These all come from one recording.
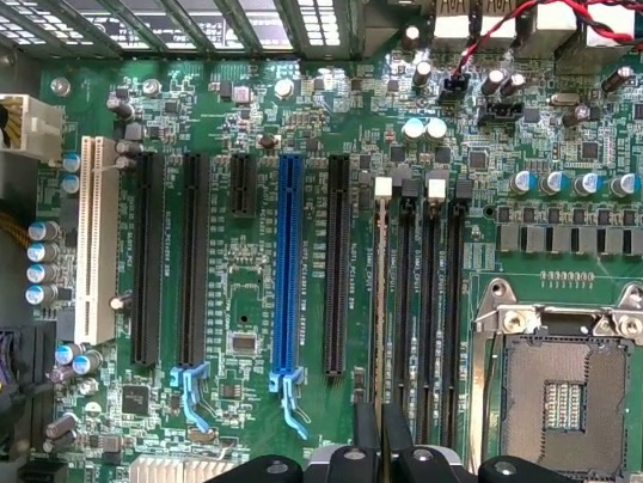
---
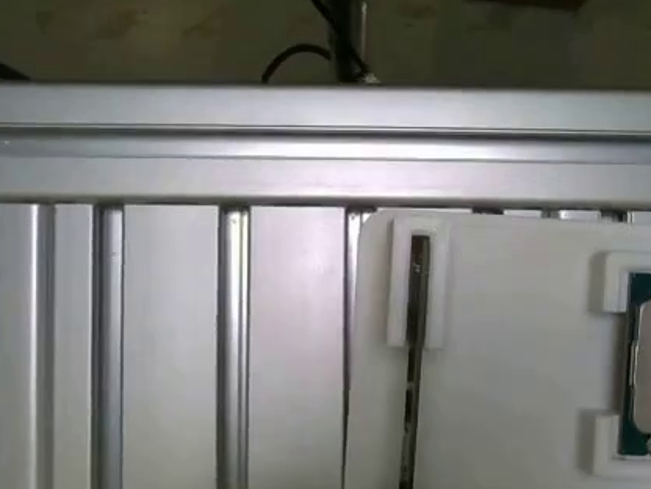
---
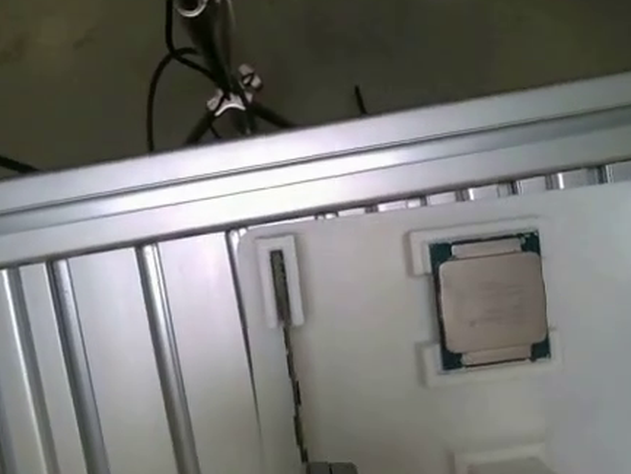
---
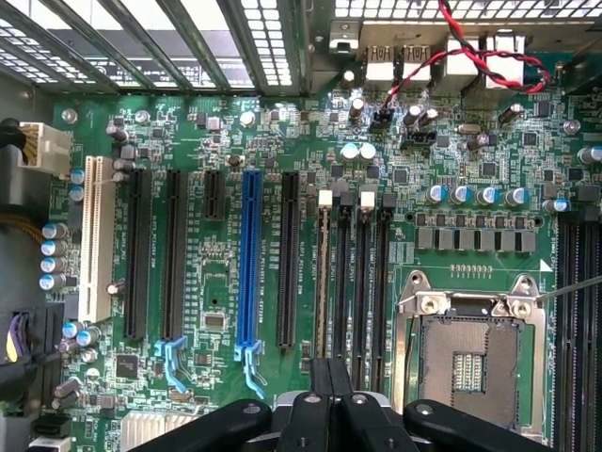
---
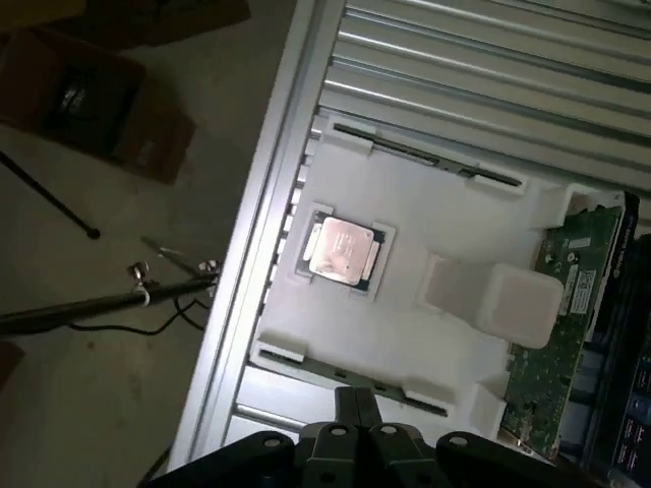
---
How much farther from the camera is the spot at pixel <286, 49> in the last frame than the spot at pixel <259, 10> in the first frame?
14.2 centimetres
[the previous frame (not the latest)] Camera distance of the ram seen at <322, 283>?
Approximately 18.4 centimetres
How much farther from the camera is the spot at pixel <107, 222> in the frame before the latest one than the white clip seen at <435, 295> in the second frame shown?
3.0 centimetres
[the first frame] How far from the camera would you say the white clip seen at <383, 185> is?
Approximately 18.1 centimetres
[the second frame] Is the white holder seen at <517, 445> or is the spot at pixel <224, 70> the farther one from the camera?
The spot at pixel <224, 70>
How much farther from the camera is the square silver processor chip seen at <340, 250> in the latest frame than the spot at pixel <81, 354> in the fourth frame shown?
8.1 centimetres
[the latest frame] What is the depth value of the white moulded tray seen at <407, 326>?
Approximately 29.3 centimetres
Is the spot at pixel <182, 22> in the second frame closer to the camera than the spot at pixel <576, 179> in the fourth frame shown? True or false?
False
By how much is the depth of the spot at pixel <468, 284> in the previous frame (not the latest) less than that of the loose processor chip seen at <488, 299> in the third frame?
3.8 centimetres
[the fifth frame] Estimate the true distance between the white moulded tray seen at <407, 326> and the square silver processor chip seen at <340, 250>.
Approximately 7.5 centimetres
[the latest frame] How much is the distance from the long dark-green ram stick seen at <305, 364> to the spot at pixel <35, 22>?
Approximately 97.4 centimetres
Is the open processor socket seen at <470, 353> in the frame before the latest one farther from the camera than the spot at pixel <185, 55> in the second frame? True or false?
False
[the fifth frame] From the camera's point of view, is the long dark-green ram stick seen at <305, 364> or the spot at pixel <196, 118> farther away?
The spot at pixel <196, 118>
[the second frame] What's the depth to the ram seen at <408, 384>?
Approximately 17.7 centimetres
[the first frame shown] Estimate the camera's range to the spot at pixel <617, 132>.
Approximately 19.0 centimetres
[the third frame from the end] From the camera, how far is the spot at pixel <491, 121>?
Approximately 25.3 centimetres
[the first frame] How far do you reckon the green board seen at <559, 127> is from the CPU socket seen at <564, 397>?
Approximately 11.3 centimetres
